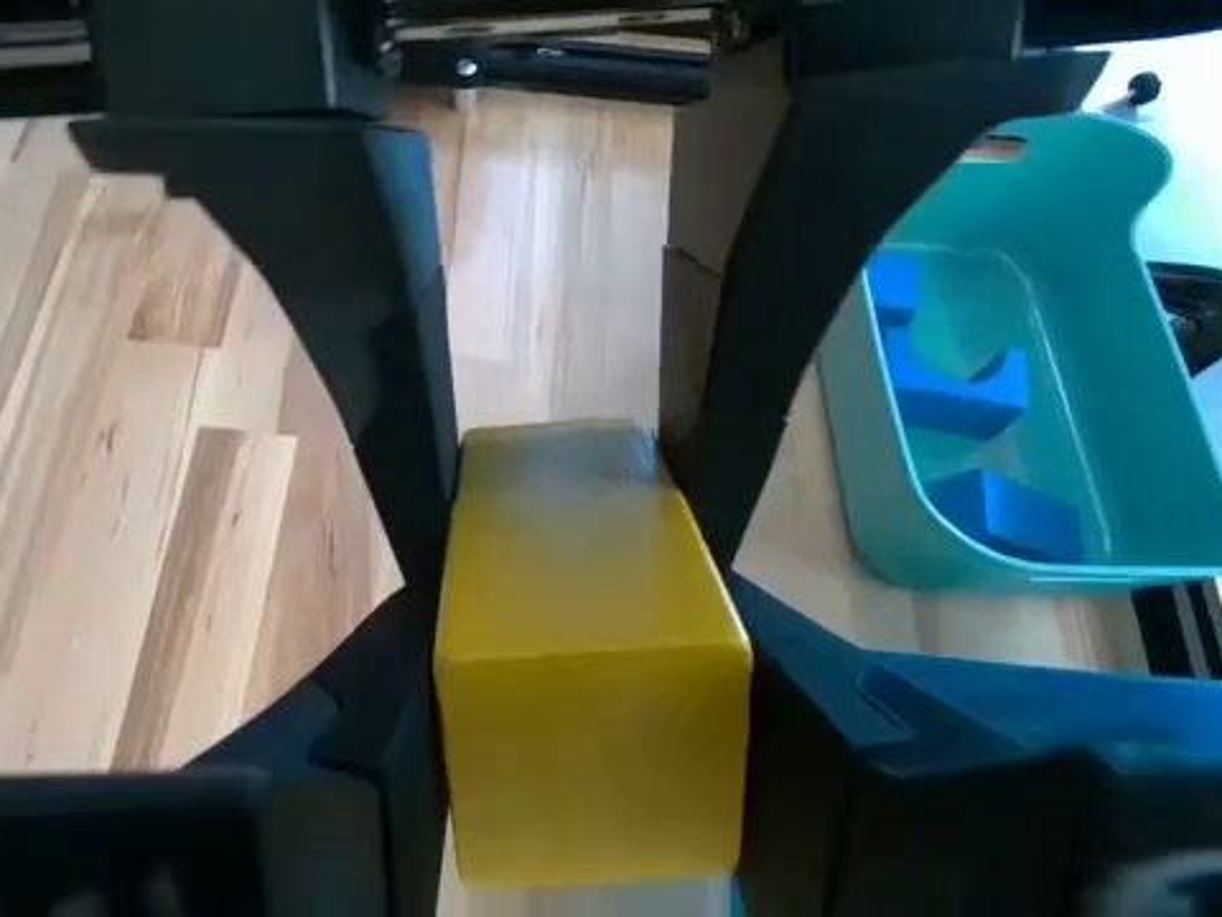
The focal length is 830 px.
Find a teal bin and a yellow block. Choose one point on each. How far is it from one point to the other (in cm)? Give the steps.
Teal bin: pixel (1017, 230), depth ≈ 39.6 cm
Yellow block: pixel (591, 640), depth ≈ 7.8 cm
Offset in the image plane ≈ 27.6 cm
Depth offset = 39.6 - 7.8 = 31.8 cm
Straight-line distance = √(offset in the image plane² + depth offset²) = √(27.6² + 31.8²) = 42.1 cm
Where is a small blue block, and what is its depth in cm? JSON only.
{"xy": [1004, 513], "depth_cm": 33.4}
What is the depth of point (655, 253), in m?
0.411
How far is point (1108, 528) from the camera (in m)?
0.352
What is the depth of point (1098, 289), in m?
0.370
